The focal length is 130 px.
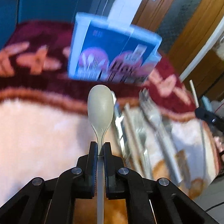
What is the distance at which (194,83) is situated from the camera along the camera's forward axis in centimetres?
119.7

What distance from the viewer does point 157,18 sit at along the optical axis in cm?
108.8

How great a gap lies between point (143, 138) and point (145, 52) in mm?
153

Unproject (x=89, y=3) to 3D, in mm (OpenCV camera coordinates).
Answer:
(-159, -859, 739)

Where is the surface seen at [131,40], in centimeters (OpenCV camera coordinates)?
(3.2, -11.4, 18.3)

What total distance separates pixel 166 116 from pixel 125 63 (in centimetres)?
14.5

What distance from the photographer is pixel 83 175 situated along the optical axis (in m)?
0.077

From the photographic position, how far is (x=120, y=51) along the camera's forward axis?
0.652 feet

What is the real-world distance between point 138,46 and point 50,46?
0.214m

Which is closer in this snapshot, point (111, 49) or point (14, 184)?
point (14, 184)

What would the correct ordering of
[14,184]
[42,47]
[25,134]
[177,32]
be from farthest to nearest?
[177,32], [42,47], [25,134], [14,184]

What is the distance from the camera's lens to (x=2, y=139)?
124 millimetres

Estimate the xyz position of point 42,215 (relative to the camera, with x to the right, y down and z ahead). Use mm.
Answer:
(-36, 57, 45)

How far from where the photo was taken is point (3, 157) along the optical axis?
114mm

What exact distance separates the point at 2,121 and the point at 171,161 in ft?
0.912

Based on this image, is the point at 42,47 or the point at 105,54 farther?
the point at 42,47

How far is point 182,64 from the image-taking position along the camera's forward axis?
137.0 cm

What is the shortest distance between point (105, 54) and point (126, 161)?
0.173m

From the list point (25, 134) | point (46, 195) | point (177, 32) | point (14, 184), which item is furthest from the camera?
point (177, 32)

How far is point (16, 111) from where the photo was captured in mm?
151

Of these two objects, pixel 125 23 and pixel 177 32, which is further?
pixel 125 23

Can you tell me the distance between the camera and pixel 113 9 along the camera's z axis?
46.26 inches

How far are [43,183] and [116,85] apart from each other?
22.4 cm
